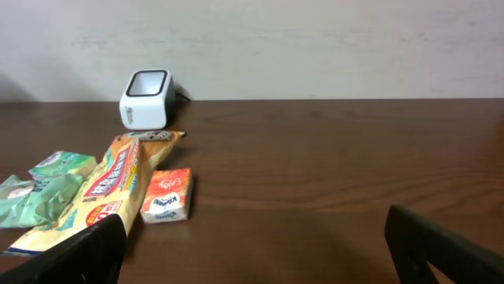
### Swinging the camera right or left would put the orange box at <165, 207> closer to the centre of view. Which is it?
Left.

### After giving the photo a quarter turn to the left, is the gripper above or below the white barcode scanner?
Above.

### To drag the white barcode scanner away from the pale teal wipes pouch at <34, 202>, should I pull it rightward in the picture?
Yes.

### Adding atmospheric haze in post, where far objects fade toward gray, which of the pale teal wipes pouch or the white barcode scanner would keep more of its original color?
The pale teal wipes pouch.

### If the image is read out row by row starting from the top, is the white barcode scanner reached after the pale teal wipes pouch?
No.

